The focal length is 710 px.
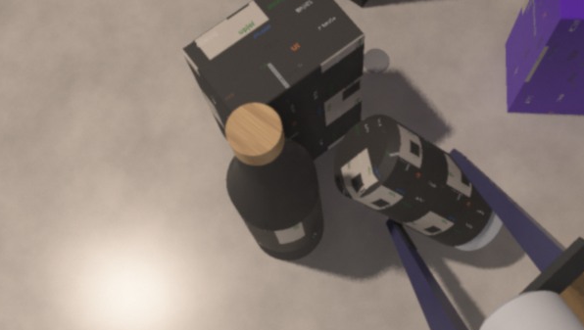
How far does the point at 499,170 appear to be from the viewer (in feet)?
1.969

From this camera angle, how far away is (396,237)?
50.2 centimetres

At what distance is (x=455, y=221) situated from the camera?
495mm

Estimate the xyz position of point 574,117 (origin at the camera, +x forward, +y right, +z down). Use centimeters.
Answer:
(60.9, 24.5, -4.1)

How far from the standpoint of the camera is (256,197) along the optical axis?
0.438 meters

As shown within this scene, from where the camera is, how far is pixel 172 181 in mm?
619

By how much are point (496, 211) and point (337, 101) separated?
5.96 inches

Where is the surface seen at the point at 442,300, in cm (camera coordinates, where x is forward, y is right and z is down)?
(45.3, 9.7, 8.7)

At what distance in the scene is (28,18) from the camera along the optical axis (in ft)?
2.228

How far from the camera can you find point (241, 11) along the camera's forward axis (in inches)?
18.64

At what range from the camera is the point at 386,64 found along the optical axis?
0.636 metres

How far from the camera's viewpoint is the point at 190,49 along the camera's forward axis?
468 mm

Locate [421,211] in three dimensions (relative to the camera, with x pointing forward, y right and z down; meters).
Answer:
(0.479, 0.088, 0.031)

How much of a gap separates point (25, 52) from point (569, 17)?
47.4 centimetres
